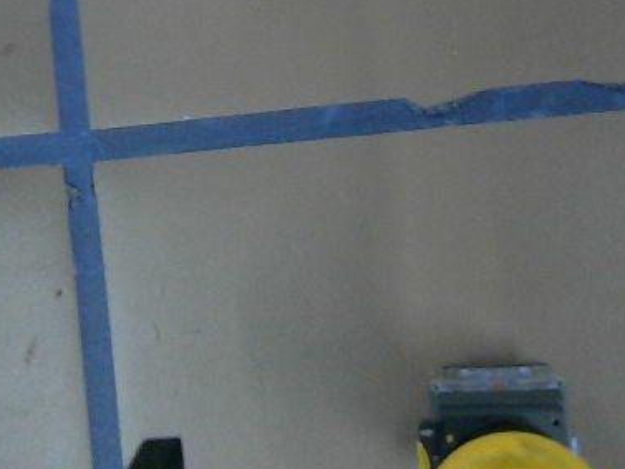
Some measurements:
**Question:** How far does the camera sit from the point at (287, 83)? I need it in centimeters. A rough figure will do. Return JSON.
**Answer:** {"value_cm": 23}

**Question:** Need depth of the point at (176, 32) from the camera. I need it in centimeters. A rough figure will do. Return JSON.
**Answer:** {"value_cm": 24}

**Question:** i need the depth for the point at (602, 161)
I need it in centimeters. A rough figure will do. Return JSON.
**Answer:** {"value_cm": 22}

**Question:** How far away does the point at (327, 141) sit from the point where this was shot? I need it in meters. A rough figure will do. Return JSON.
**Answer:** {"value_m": 0.23}

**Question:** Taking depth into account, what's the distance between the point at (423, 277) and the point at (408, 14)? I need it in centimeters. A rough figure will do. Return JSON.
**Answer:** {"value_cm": 8}

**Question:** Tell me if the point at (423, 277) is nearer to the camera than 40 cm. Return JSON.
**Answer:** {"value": true}

